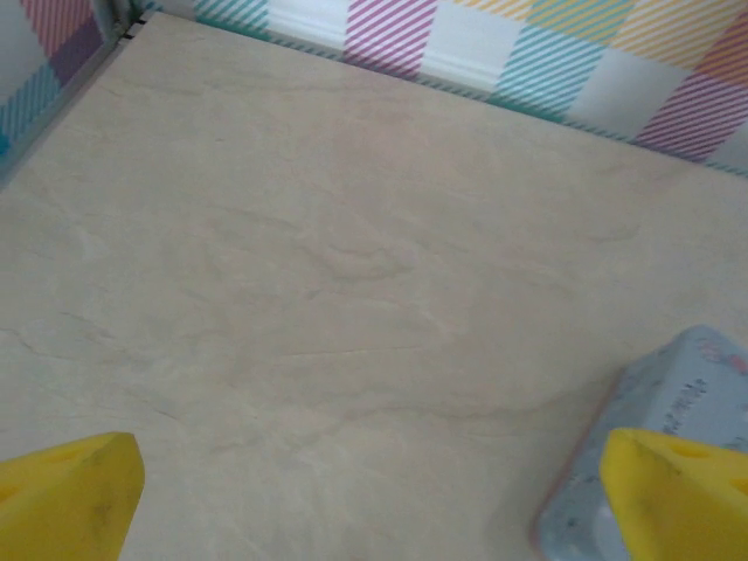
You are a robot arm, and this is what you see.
The gripper must shift which way to line up with the pale blue cartoon-printed tin box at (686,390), left or right?
Options: right | left
Answer: right
How deep is the pale blue cartoon-printed tin box relative to the fingertips, in the gripper's pointing direction?
Options: 3.5cm | 14.9cm | 7.2cm
Answer: 14.9cm
